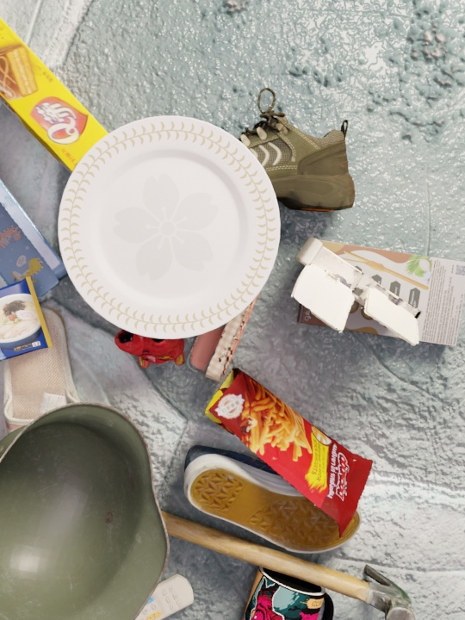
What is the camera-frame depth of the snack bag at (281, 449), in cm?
92.0
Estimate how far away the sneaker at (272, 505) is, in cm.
94.4
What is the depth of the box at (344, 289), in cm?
84.8
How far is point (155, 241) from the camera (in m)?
0.86
